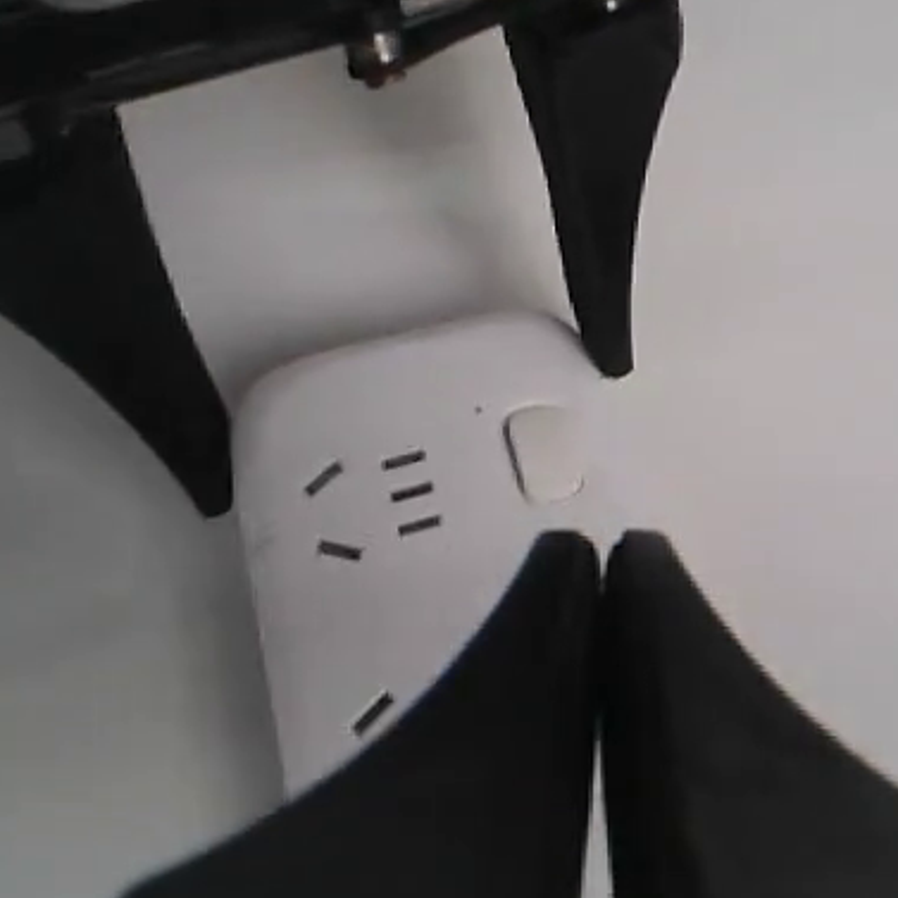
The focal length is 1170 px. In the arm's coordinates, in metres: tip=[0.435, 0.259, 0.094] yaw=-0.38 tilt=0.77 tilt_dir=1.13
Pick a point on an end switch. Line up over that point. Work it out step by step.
End switch: pixel (541, 453)
Going straight down, the gripper lands at: (546, 762)
Gap right in the picture ~ -0.004 m
Gap up in the picture ~ 0.052 m
Picture right, in the arm's axes = (cos(yaw), sin(yaw)) = (cos(-0.38), sin(-0.38)) = (0.929, -0.371)
Picture up, in the arm's axes = (-sin(yaw), cos(yaw)) = (0.371, 0.929)
Move = gap right * picture right + gap up * picture up = -0.004 * (0.929, -0.371) + 0.052 * (0.371, 0.929) = (0.016, 0.050) m
Goal = tip + move = (0.435, 0.259) + (0.016, 0.050) = (0.451, 0.309) m
Length of the move = sqrt(0.016**2 + 0.050**2) = 0.052 m
Lined up before the move (within 0.02 m)? 0.052 >= 0.02, so no
